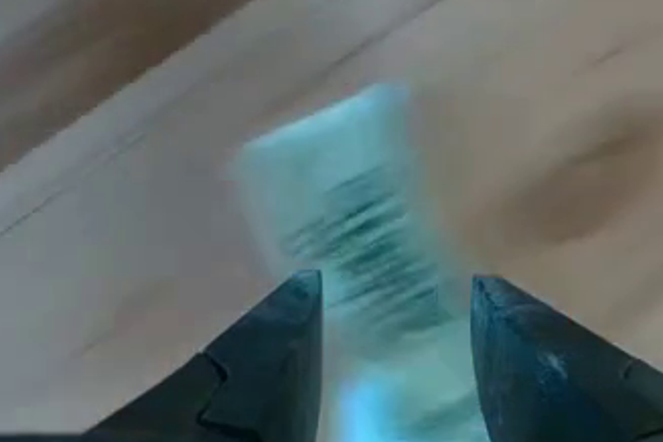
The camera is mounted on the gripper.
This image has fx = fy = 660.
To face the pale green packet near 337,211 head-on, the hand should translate 12 mm to the left and 12 mm up.
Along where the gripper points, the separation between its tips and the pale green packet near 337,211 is 13 mm.
